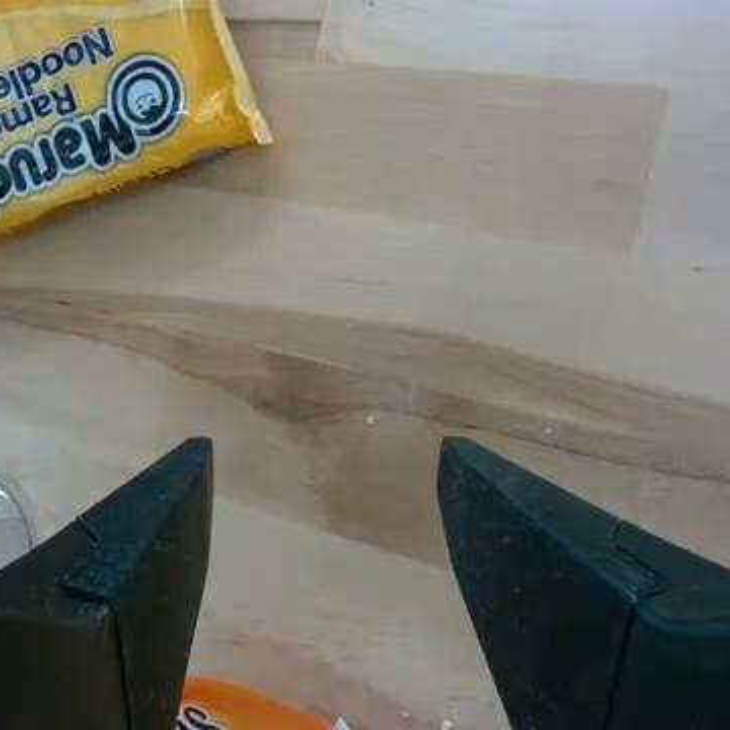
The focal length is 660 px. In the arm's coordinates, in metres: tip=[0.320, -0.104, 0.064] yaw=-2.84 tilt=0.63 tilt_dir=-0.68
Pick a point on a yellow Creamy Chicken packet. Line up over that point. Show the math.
Yellow Creamy Chicken packet: pixel (1, 108)
Where the gripper would land: (420, 471)
Gap right in the picture ≈ -0.111 m
Gap up in the picture ≈ 0.105 m
Picture right, in the arm's axes = (cos(yaw), sin(yaw)) = (cos(-2.84), sin(-2.84)) = (-0.955, -0.297)
Picture up, in the arm's axes = (-sin(yaw), cos(yaw)) = (0.297, -0.955)
Move = gap right × picture right + gap up × picture up = -0.111 × (-0.955, -0.297) + 0.105 × (0.297, -0.955) = (0.137, -0.067) m
Goal = tip + move = (0.320, -0.104) + (0.137, -0.067) = (0.457, -0.171) m
Length of the move = √(0.137² + (-0.067)²) = 0.153 m
Lined up before the move (within 0.02 m)? 0.153 ≥ 0.02, so no
